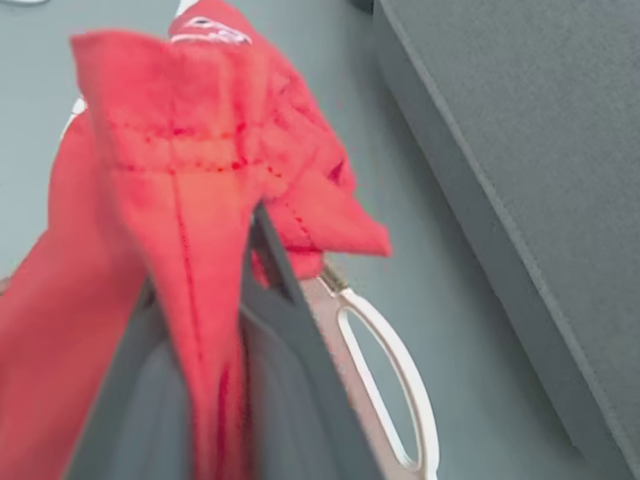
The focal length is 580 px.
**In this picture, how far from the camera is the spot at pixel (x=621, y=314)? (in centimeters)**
About 40.6 cm from the camera.

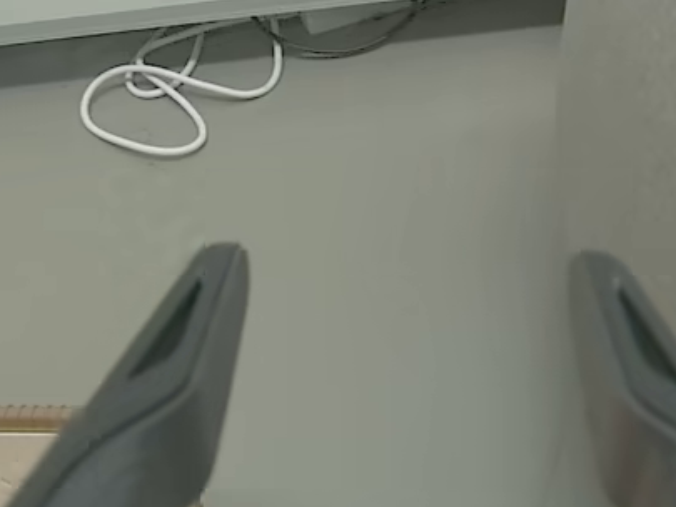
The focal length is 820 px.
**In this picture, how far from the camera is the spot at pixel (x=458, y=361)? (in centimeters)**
About 54.1 cm from the camera.

